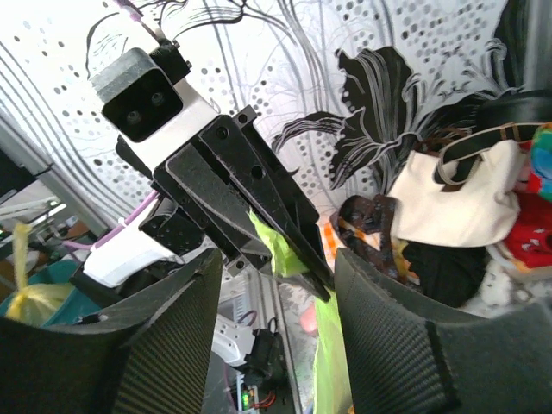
I'd like to know the width of the cream tote bag at 453,203. Measure in inches. Round it. Write numbers in words.
ten inches
the held handle at 280,245 or the cream tote bag at 453,203 nearer to camera
the held handle
Estimate how far the cream tote bag at 453,203 lies from the held handle at 280,245 in the physical scene. Measure in inches. Round it. Write numbers in words.
twenty-five inches
